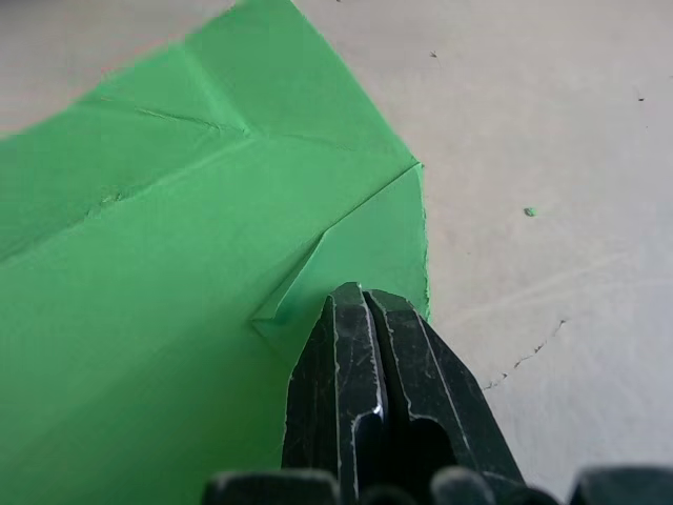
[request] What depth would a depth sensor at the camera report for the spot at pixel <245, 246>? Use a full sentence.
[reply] In this image, the depth of the spot at pixel <245, 246> is roughly 4.5 in.
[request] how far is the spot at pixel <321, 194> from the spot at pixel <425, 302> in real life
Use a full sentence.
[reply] In the real scene, the spot at pixel <425, 302> and the spot at pixel <321, 194> are separated by 1.7 in, point to point.
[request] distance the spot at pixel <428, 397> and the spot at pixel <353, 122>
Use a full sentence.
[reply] The distance separating the spot at pixel <428, 397> and the spot at pixel <353, 122> is roughly 4.0 in.
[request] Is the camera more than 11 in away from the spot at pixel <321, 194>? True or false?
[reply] false
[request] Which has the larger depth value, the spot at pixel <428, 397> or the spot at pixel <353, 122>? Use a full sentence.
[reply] Between the spot at pixel <428, 397> and the spot at pixel <353, 122>, the more distant from the lens is the spot at pixel <353, 122>.
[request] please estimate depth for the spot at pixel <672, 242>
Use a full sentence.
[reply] Along the camera's viewing axis, the spot at pixel <672, 242> is 4.9 in out.
